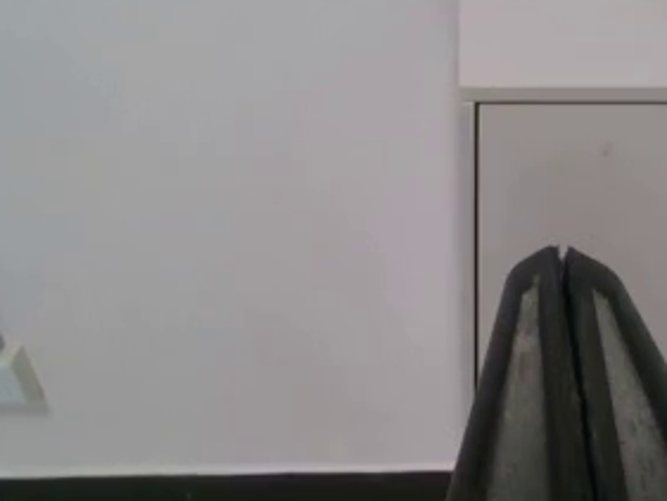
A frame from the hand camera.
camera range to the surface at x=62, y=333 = 0.92 m
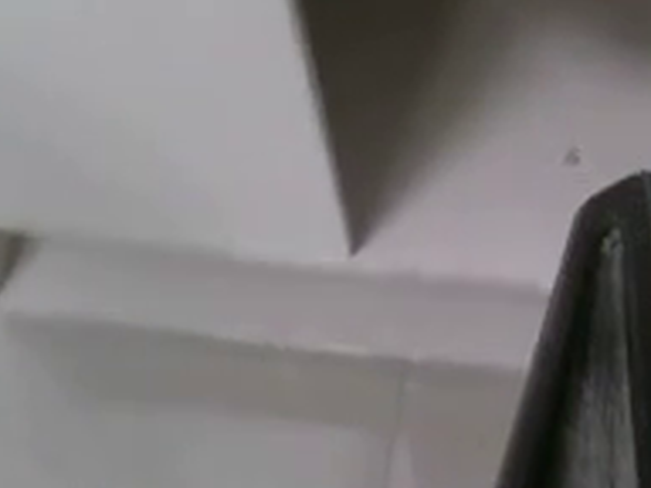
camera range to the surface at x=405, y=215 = 0.65 m
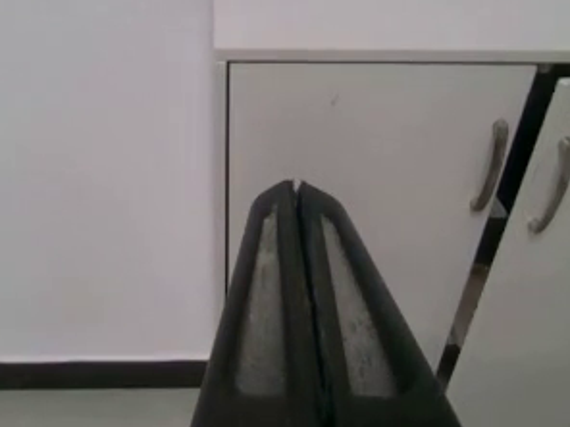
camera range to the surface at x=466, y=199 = 0.53 m
